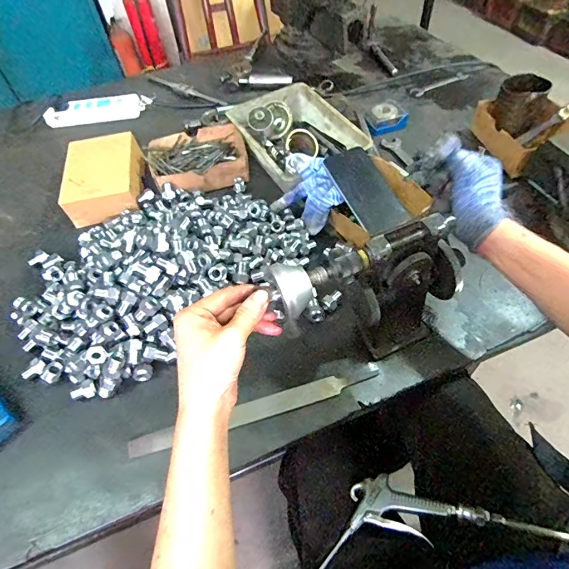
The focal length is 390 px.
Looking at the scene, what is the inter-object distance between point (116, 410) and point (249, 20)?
77.74 inches

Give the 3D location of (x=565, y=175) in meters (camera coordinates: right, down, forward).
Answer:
(0.402, -0.156, 0.552)

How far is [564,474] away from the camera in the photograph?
491mm

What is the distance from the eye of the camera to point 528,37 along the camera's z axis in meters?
2.193

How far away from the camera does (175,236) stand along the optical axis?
0.521 m

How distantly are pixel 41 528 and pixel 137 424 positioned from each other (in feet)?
0.425

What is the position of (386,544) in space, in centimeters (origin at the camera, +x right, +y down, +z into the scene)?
(12.5, 31.8, 47.1)

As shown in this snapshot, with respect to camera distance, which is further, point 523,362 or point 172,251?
point 523,362

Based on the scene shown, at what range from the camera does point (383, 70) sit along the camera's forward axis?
92.8 cm

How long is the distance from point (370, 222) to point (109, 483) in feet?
1.566

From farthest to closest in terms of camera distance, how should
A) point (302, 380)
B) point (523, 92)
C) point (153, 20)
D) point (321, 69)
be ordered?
1. point (153, 20)
2. point (321, 69)
3. point (523, 92)
4. point (302, 380)

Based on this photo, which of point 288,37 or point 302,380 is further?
point 288,37

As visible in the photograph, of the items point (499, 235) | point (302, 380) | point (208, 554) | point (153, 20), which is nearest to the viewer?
point (208, 554)

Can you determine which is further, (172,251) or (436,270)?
(172,251)

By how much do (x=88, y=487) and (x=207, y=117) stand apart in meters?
0.689

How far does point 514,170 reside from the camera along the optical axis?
2.178 ft

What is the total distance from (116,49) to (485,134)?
2.113m

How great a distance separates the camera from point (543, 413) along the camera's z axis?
1009mm

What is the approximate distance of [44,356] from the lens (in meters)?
0.503

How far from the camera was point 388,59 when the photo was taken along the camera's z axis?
94.9 cm

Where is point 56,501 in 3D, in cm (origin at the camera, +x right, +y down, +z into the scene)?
(-24.5, 23.4, 41.5)

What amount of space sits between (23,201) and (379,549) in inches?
32.12

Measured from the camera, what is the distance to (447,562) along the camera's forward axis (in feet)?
1.454
